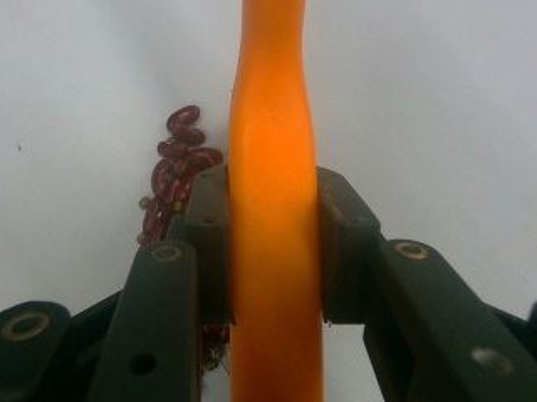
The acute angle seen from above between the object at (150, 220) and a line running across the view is 65°.
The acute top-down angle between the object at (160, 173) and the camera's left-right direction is 84°.
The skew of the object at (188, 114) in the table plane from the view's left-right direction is 29°.
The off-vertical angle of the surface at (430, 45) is 90°.
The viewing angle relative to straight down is 11°.
